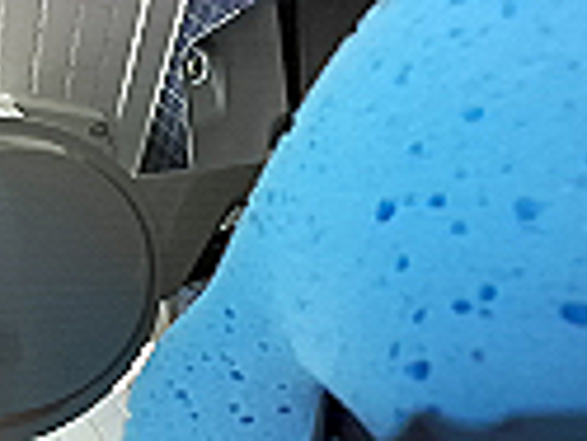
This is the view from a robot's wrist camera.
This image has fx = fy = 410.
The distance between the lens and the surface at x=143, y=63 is 1162 mm.
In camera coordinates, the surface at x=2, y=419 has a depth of 168 mm.
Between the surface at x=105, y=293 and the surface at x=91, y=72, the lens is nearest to the surface at x=105, y=293.
